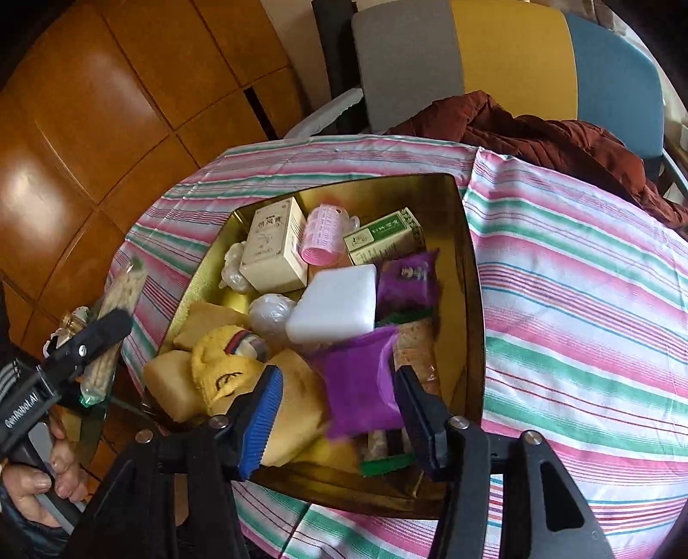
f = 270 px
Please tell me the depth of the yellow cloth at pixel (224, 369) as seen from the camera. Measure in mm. The yellow cloth at pixel (224, 369) appears at a camera distance of 174 millimetres.
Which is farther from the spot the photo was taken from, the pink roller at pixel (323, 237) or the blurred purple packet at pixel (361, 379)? Between the blurred purple packet at pixel (361, 379) and the pink roller at pixel (323, 237), the one that lies farther from the camera is the pink roller.
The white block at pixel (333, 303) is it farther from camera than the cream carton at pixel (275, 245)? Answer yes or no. no
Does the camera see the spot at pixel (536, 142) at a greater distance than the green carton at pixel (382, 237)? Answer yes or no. yes
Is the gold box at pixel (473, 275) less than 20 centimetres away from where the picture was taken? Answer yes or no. yes
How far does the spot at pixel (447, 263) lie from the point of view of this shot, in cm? The spot at pixel (447, 263) has a depth from the camera of 22.9 centimetres.
